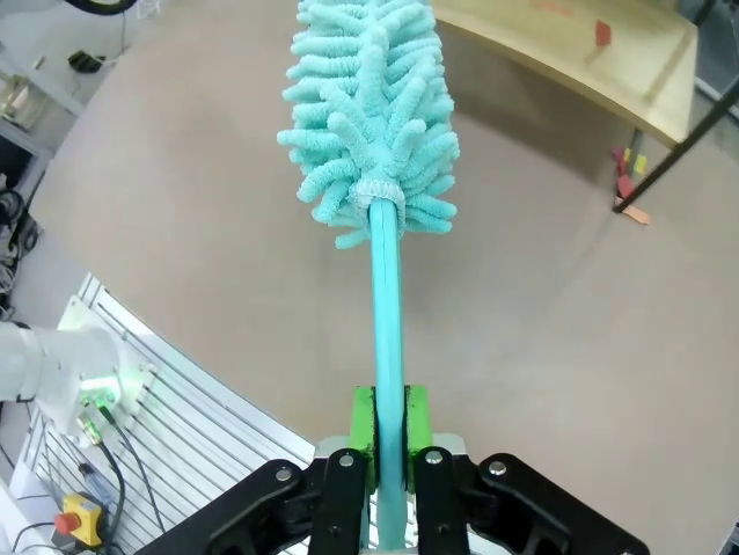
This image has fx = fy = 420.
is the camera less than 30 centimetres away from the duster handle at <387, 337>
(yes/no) yes
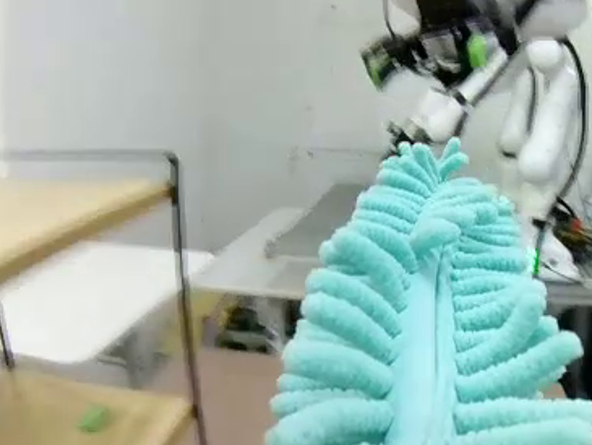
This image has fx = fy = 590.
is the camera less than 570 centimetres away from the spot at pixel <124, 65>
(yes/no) yes
